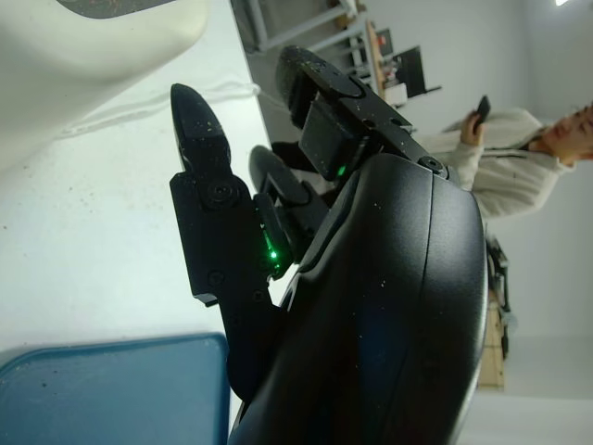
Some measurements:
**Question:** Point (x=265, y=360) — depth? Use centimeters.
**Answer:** 6.8 cm

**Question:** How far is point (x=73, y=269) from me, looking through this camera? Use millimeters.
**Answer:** 222 mm

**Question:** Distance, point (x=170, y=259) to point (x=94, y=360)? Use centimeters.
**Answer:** 10.8 cm

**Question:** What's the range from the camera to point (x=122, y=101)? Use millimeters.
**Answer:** 276 mm

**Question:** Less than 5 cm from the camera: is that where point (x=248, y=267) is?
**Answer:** no

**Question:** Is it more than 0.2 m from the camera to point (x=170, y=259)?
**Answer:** yes

